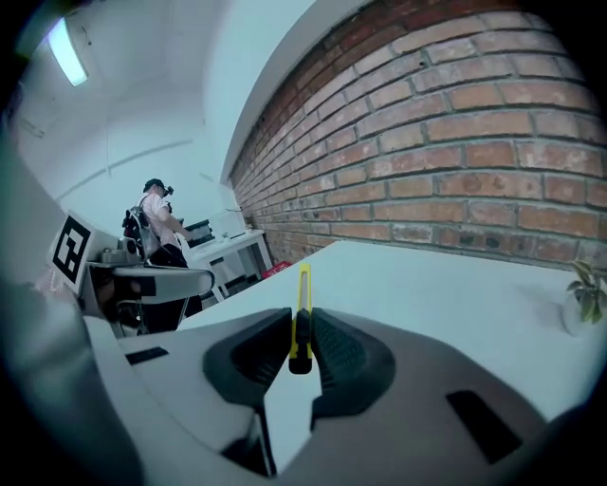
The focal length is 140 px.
* **depth separation the surface at (275, 205) to the surface at (278, 248) (centimetres):** 19.5
* **Distance (the surface at (275, 205), the surface at (235, 196)) (centimetres):** 110.0
* **depth order the surface at (343, 187) vs the surface at (235, 196) - farther:** surface at (235, 196)
* **nearer item, the surface at (411, 283) vs the surface at (266, 276):** surface at (411, 283)
* **point-to-point distance the surface at (368, 180)–the surface at (278, 248) (centimetres):** 82.3
* **depth at the surface at (368, 180) (centimetres):** 36.5
